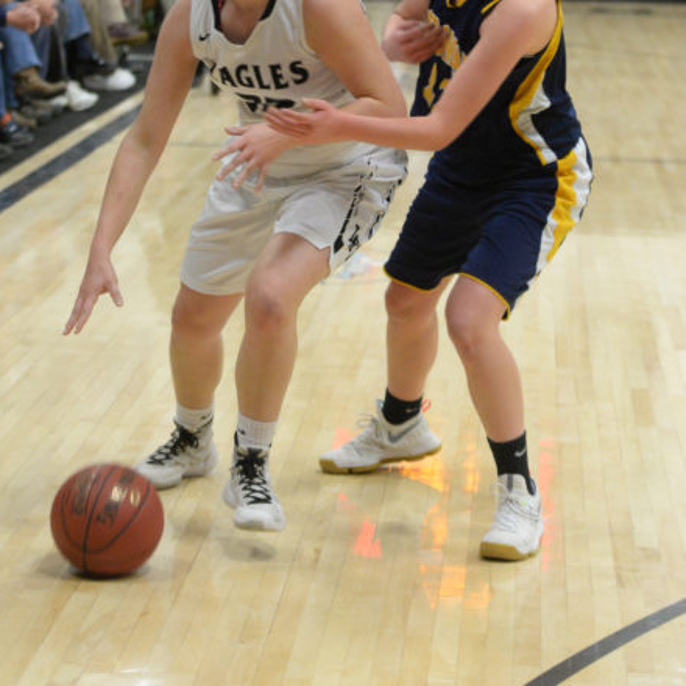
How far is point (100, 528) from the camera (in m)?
6.184
